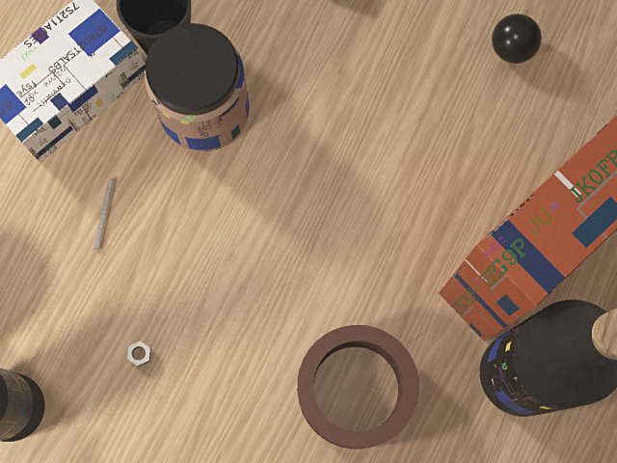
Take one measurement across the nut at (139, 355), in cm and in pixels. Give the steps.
Physical size ≈ 2.1 cm
Edges: (139, 341), (139, 366)
Apparent size = 366 − 341 = 25 px
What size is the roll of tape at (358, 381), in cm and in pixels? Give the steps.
Physical size ≈ 10.2 cm
Edges: (358, 325), (358, 448)
Apparent size = 448 − 325 = 123 px
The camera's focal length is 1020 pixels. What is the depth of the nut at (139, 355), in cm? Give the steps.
Distance from the camera = focal length × physical size / apparent size = 1020 × 2.1 / 25 = 85.7 cm
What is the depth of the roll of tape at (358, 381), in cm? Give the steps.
Distance from the camera = focal length × physical size / apparent size = 1020 × 10.2 / 123 = 84.6 cm
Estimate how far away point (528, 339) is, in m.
0.73
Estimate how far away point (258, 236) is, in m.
0.94
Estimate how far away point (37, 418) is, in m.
0.89
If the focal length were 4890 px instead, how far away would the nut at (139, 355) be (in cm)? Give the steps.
Distance from the camera = focal length × physical size / apparent size = 4890 × 2.1 / 25 = 410.8 cm
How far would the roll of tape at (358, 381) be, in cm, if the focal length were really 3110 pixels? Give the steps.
Distance from the camera = focal length × physical size / apparent size = 3110 × 10.2 / 123 = 257.9 cm
